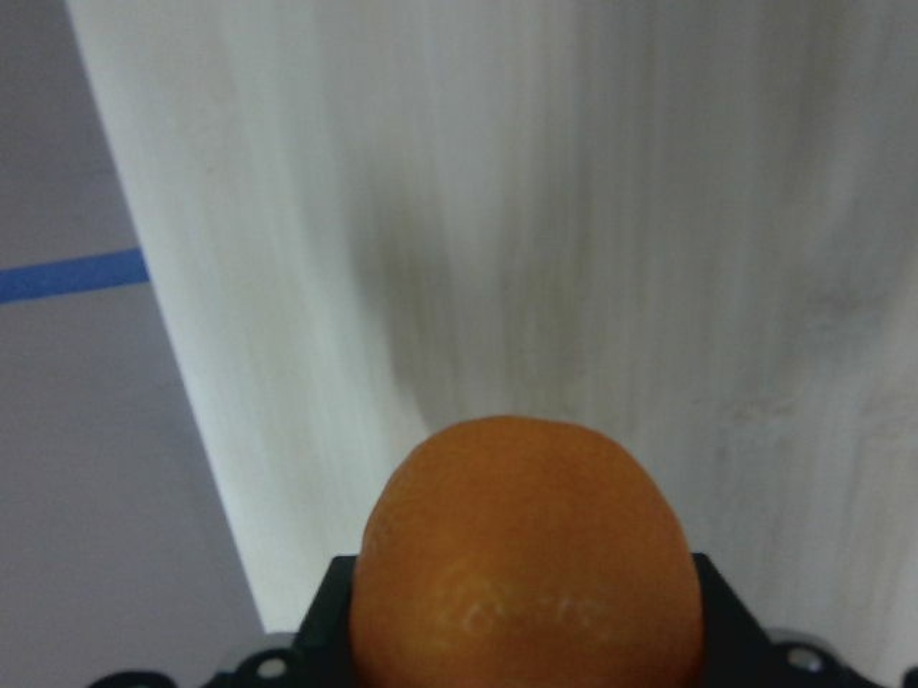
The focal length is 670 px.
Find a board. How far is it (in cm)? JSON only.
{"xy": [646, 217], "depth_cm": 16.4}
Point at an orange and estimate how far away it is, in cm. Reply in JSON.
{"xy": [530, 551], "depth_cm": 11.4}
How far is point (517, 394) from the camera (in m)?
0.188
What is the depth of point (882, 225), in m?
0.162
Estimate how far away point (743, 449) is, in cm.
19.1
